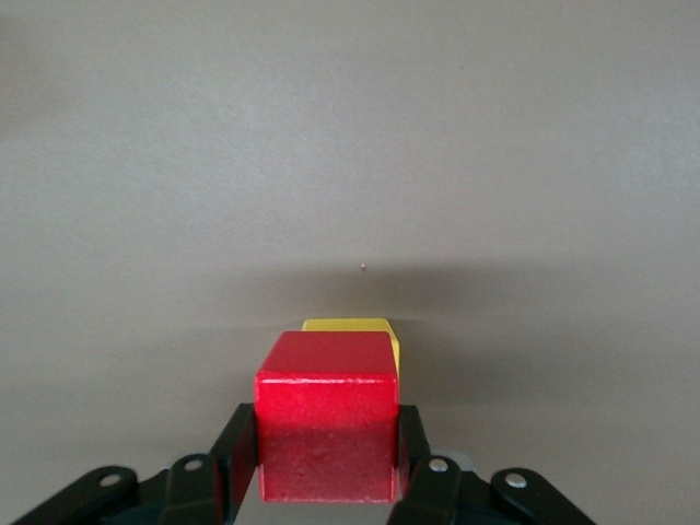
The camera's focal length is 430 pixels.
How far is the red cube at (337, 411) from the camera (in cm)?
15.0
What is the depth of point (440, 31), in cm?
23.4
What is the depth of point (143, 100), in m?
0.23
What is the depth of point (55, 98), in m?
0.23
